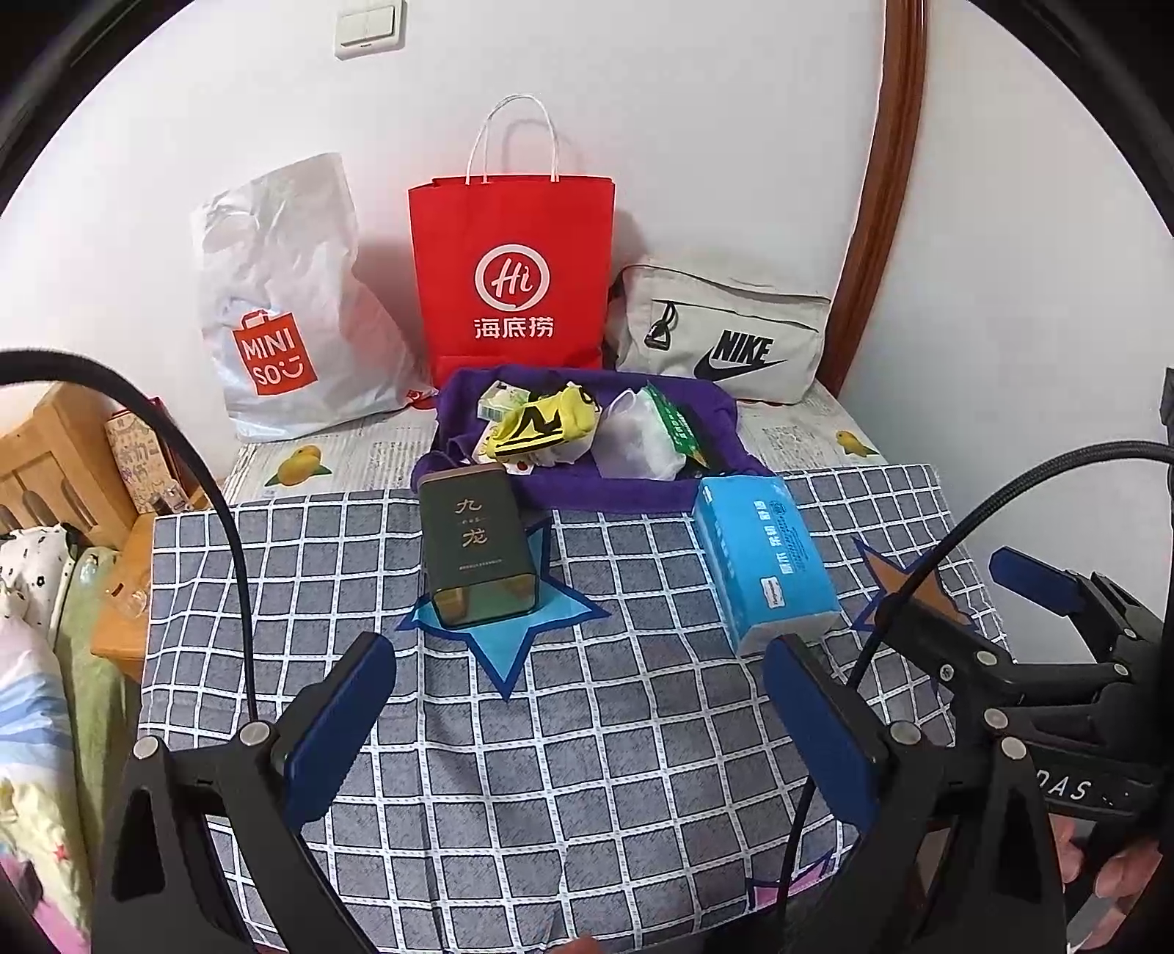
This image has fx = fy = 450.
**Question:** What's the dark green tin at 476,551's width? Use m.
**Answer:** ~0.081 m

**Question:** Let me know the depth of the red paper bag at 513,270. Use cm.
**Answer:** ~45.8 cm

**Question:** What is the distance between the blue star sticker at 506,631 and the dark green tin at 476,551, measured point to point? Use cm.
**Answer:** ~7.4 cm

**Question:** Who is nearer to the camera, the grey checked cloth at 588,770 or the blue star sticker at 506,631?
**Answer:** the grey checked cloth

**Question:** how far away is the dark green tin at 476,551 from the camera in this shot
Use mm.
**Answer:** ~326 mm

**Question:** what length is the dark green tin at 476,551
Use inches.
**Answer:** ~5.2 in

